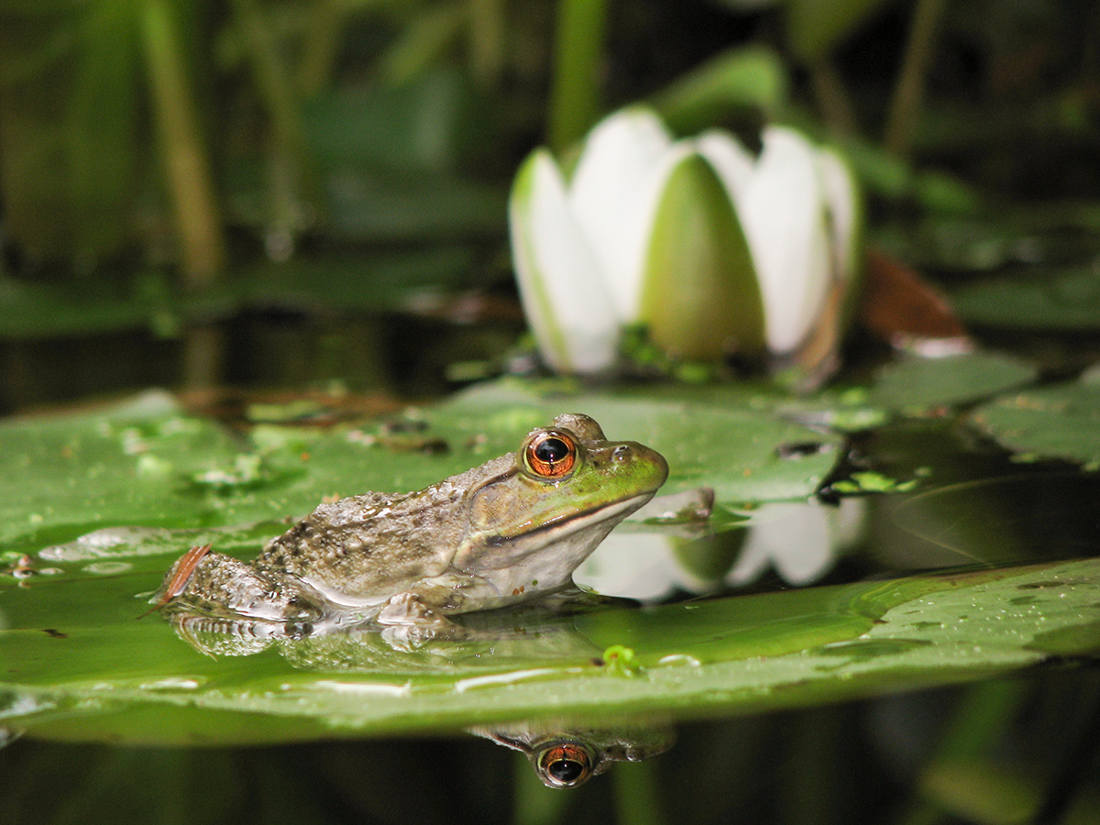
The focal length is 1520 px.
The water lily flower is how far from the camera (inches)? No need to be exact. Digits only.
12

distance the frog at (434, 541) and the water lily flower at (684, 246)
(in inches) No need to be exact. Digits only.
4

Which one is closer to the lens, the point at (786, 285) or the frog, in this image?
frog

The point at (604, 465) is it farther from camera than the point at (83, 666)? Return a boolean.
True

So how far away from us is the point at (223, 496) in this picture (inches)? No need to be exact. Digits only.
10

